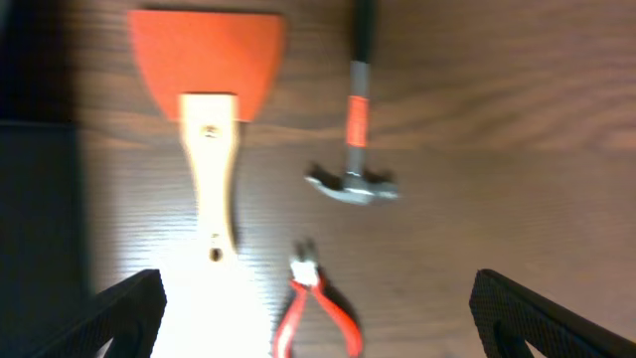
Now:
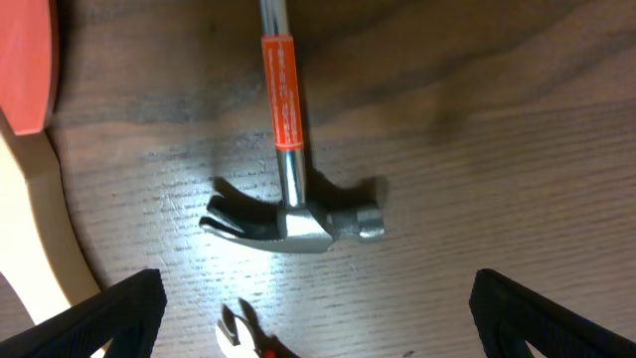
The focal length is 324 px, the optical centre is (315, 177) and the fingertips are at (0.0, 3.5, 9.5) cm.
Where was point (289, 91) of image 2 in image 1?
[363, 121]
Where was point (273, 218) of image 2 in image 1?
[340, 181]
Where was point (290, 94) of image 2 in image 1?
[364, 123]
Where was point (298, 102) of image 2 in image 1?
[366, 127]
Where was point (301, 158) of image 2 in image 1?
[362, 152]
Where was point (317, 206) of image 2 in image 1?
[366, 178]
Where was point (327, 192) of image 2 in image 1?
[368, 174]
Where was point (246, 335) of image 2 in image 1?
[310, 258]
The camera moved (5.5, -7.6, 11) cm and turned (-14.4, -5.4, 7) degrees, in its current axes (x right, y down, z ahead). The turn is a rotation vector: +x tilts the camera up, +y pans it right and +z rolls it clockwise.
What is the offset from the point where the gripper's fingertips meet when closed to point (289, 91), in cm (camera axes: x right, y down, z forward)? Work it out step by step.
Match in image 1: (363, 121)
Lens distortion: small
Corrected for the turn = (363, 121) rotated by (14.4, 5.4, -7) degrees = (387, 21)
Shift in x = 387 − 289 = 98 px
Pixels from centre = 387 − 315 = 72 px
Depth = (focal length × move right − pixels from centre × move ahead) / shift = (324 × 5.5 − 72 × 11) / 98 = (1782 − 792) / 98 = 990 / 98 = 10.1 cm
Right of the camera = (x − centre x) × depth / focal length = (289 − 315) × 10.1 / 324 = -0.8 cm
Down from the camera = (y − centre y) × depth / focal length = (91 − 177) × 10.1 / 324 = -2.7 cm
Offset = (right, down, depth) − fingertips = (-0.8, -2.7, 10.1) − (0.0, 3.5, 9.5) = (-0.8, -6.2, 0.6) cm
Between the fingers? no
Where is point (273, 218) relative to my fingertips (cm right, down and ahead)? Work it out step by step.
Match in image 1: (340, 181)
Lens distortion: small
Corrected for the turn = (340, 181) rotated by (14.4, 5.4, -7) degrees = (368, 93)
Shift in y = 93 − 218 = -125 px
Pixels from centre = 93 − 177 = -84 px
Depth = (focal length × move down − pixels from centre × move ahead) / shift = (324 × (-7.6) − (-84) × 11) / (-125) = (-2462.4 − (-924)) / (-125) = -1538.4 / (-125) = 12.3 cm
Right of the camera = (x − centre x) × depth / focal length = (273 − 315) × 12.3 / 324 = -1.6 cm
Down from the camera = (y − centre y) × depth / focal length = (218 − 177) × 12.3 / 324 = 1.6 cm
Offset = (right, down, depth) − fingertips = (-1.6, 1.6, 12.3) − (0.0, 3.5, 9.5) = (-1.6, -1.9, 2.8) cm
Between the fingers? no
